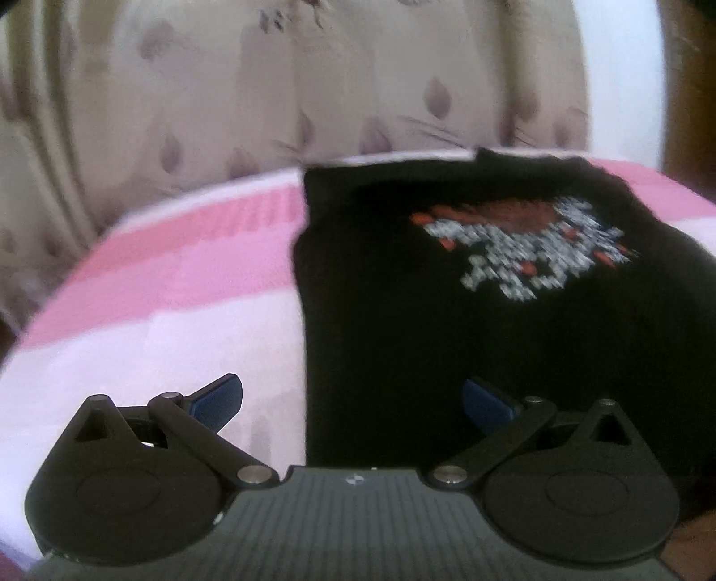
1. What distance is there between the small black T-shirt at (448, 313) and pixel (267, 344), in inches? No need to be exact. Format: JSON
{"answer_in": 5}
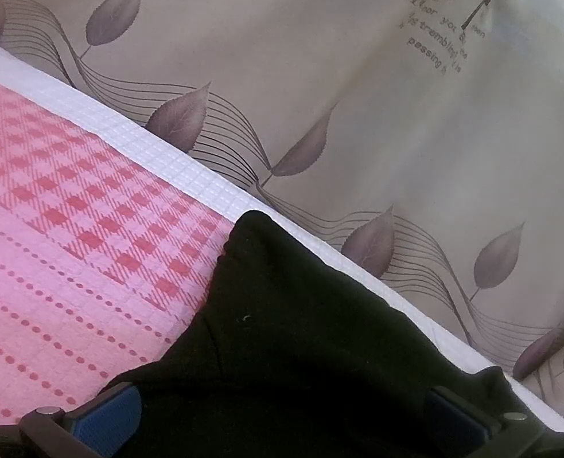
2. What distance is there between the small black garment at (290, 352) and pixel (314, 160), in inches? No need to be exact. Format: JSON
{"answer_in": 11}
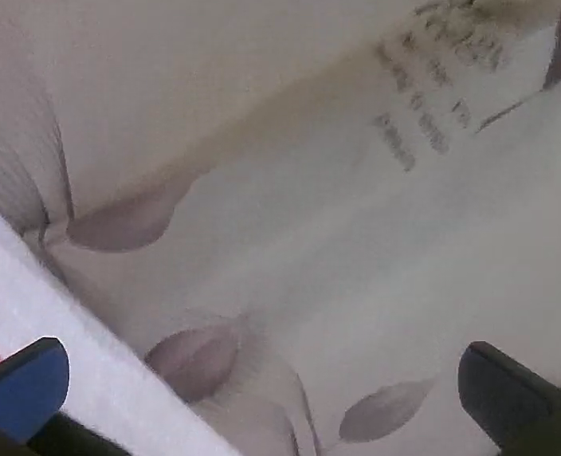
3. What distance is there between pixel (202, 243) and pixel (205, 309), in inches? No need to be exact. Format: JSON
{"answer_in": 2}
